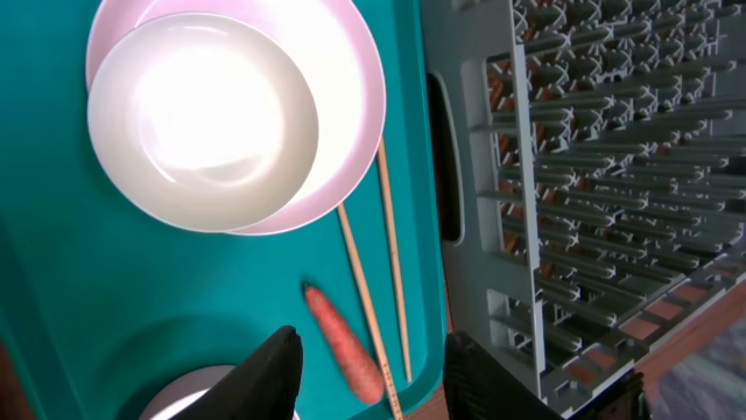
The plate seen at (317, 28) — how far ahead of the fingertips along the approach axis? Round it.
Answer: Looks like 0.23 metres.
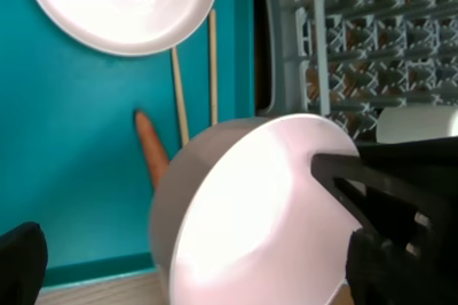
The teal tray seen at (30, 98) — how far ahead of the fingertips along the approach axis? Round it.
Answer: Looks like 0.23 metres.
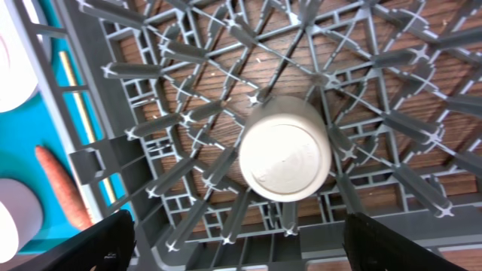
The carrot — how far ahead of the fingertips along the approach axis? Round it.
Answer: Looks like 0.19 metres.
